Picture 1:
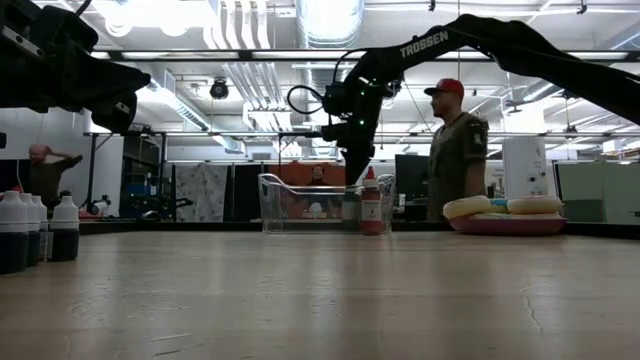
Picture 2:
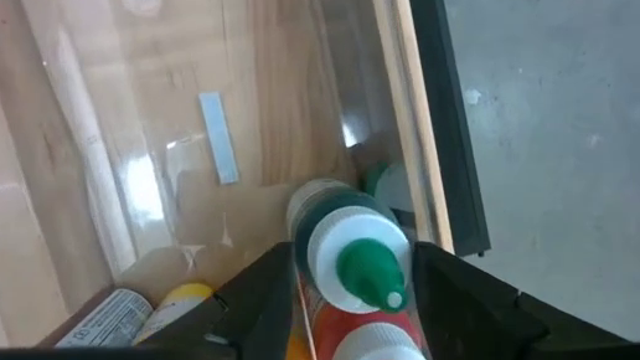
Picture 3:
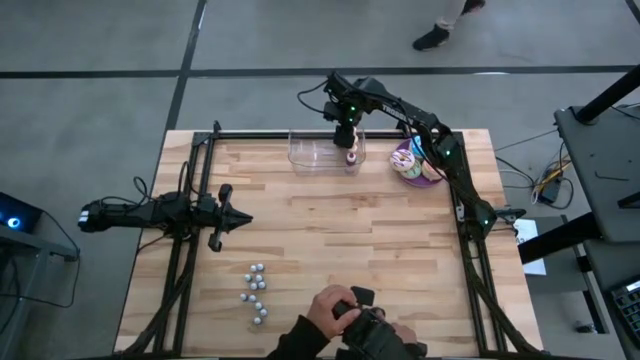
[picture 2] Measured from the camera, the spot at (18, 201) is 188 millimeters away.
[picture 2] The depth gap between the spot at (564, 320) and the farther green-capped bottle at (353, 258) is 35 millimeters.
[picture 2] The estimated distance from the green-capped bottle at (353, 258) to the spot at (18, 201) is 174 millimeters.
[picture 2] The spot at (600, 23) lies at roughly 1089 millimeters from the camera.
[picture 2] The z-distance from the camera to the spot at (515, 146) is 1071 millimeters.
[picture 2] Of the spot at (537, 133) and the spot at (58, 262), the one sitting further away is the spot at (537, 133).
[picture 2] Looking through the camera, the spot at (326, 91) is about 202 millimeters away.
